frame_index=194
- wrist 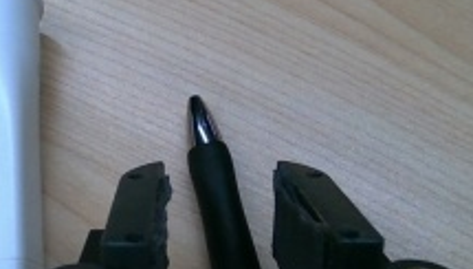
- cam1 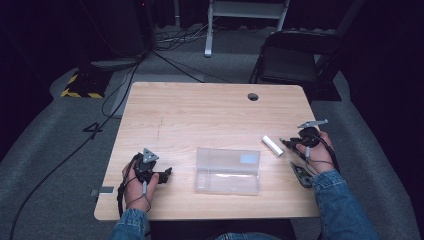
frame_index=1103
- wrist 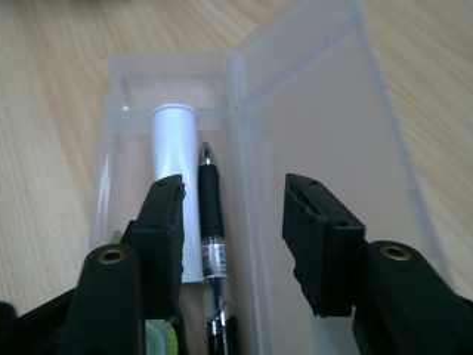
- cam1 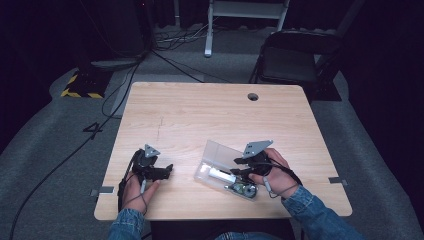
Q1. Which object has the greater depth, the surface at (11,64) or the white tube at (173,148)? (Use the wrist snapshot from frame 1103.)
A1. The surface at (11,64)

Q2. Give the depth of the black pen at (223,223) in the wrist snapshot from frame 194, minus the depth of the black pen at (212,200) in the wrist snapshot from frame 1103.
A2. -4.1 cm

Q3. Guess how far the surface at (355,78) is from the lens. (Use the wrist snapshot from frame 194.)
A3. Roughly 15.1 cm

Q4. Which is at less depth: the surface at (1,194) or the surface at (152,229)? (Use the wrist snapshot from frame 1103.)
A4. The surface at (152,229)

